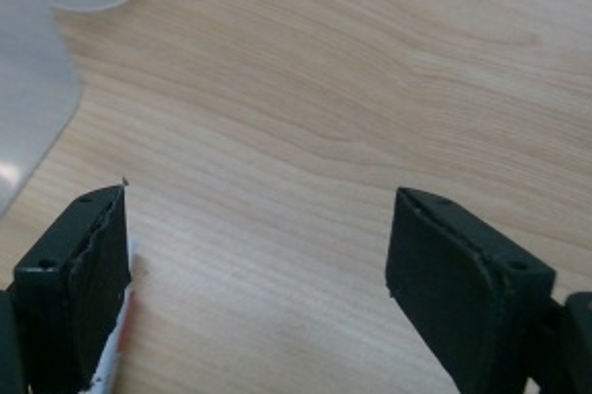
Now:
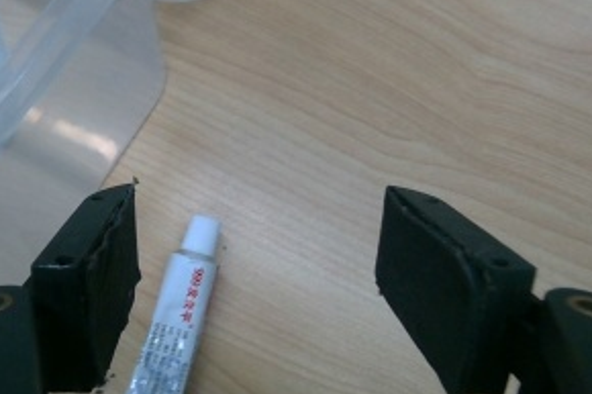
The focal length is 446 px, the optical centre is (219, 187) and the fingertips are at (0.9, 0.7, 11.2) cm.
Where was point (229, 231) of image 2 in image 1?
[151, 253]
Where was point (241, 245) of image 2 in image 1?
[165, 269]
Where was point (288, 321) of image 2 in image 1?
[222, 354]
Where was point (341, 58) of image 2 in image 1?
[270, 62]
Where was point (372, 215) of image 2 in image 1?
[313, 224]
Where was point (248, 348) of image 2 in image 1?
[175, 390]
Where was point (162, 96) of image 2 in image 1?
[76, 112]
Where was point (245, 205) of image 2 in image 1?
[169, 222]
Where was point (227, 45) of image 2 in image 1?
[147, 57]
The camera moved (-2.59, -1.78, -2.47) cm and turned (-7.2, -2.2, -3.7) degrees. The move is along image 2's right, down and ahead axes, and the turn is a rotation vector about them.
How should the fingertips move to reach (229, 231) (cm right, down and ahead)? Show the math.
Same point in image 1: (151, 253)
Lens distortion: small
With the camera's turn undone = (151, 253) rotated by (7.2, 2.2, 3.7) degrees = (167, 192)
Parallax in x = 167 - 229 = -62 px
Pixels from centre = 167 - 219 = -52 px
Depth = (focal length * move right - pixels from centre * move ahead) / parallax = (446 * (-2.59) - (-52) * (-2.47)) / (-62) = (-1155.14 - 128.44) / (-62) = -1283.58 / (-62) = 20.7 cm
Right of the camera = (x - centre x) * depth / focal length = (229 - 219) * 20.7 / 446 = 0.5 cm
Down from the camera = (y - centre y) * depth / focal length = (231 - 187) * 20.7 / 446 = 2.0 cm
From the fingertips = (right, down, depth) - fingertips = (0.5, 2.0, 20.7) - (0.9, 0.7, 11.2) = (-0.4, 1.3, 9.5) cm
Between the fingers? no
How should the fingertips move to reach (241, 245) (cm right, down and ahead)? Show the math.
Same point in image 1: (165, 269)
Lens distortion: small
With the camera's turn undone = (165, 269) rotated by (7.2, 2.2, 3.7) degrees = (180, 209)
Parallax in x = 180 - 241 = -61 px
Pixels from centre = 180 - 219 = -39 px
Depth = (focal length * move right - pixels from centre * move ahead) / parallax = (446 * (-2.59) - (-39) * (-2.47)) / (-61) = (-1155.14 - 96.33) / (-61) = -1251.47 / (-61) = 20.5 cm
Right of the camera = (x - centre x) * depth / focal length = (241 - 219) * 20.5 / 446 = 1.0 cm
Down from the camera = (y - centre y) * depth / focal length = (245 - 187) * 20.5 / 446 = 2.7 cm
From the fingertips = (right, down, depth) - fingertips = (1.0, 2.7, 20.5) - (0.9, 0.7, 11.2) = (0.1, 2.0, 9.3) cm
Between the fingers? no
